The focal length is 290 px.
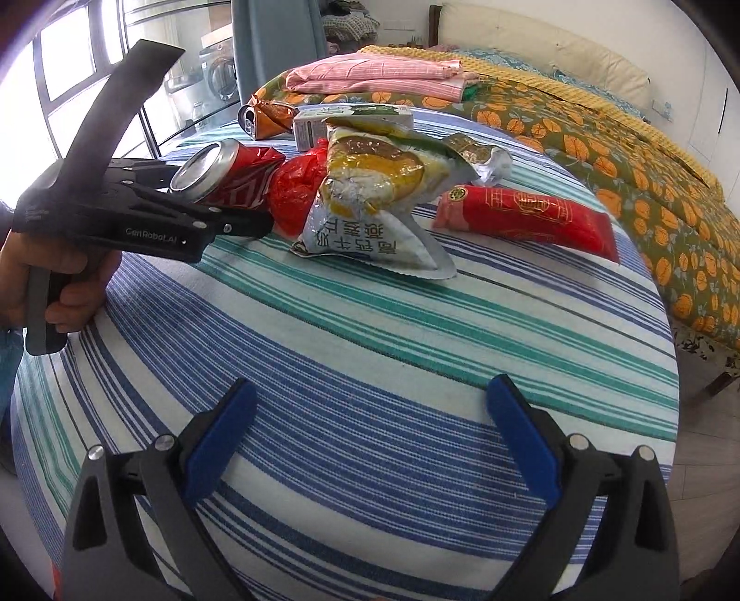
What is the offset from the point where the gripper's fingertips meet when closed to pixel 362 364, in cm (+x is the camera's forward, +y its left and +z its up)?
(-0.9, 0.4, 1.2)

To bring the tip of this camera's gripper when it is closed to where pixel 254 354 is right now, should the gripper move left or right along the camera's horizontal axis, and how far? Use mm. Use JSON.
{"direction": "left", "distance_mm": 54}

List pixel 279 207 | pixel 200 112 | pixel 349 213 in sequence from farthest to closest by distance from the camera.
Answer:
pixel 200 112 > pixel 279 207 > pixel 349 213

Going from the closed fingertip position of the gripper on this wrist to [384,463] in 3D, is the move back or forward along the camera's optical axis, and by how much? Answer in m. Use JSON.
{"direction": "back", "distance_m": 0.035}

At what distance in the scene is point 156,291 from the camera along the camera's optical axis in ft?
0.488

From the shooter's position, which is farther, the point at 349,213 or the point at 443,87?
the point at 443,87

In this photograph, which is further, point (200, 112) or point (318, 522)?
point (200, 112)

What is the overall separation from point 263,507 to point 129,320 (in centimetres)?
14.4

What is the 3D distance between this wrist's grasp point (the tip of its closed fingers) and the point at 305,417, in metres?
0.036

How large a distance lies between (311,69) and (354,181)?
0.506 meters

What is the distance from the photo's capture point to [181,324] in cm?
13.4

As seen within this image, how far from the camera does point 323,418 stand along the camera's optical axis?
4.17 inches

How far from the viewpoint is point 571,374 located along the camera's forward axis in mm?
111

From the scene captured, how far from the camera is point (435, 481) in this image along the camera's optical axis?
0.292ft

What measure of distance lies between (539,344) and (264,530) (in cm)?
14.7

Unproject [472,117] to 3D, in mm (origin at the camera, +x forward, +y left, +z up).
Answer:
(352, -162, 294)

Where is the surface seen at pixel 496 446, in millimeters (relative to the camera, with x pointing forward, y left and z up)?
(96, -51, -56)

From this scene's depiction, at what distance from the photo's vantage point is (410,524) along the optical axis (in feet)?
0.260

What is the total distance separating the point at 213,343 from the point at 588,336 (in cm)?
20.0

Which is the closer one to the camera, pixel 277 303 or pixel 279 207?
pixel 277 303

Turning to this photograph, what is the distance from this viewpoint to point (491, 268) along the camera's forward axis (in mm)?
153

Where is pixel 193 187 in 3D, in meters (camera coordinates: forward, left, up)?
(0.142, 0.111, 0.075)

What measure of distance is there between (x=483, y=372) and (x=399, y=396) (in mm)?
39

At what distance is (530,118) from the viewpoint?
1.072 feet

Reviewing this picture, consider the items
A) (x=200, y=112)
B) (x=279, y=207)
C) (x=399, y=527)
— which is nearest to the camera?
(x=399, y=527)

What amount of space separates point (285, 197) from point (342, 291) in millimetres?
75

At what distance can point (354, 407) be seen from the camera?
0.109m
